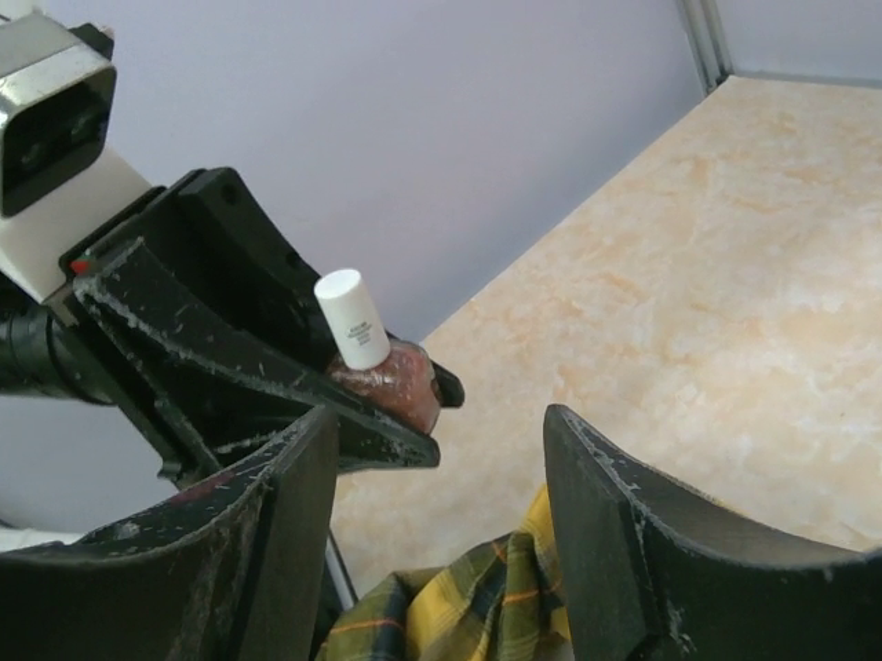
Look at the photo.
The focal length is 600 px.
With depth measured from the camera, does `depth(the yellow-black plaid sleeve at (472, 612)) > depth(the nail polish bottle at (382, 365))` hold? yes
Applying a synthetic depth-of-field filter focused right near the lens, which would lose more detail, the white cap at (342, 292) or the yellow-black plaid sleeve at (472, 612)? the yellow-black plaid sleeve
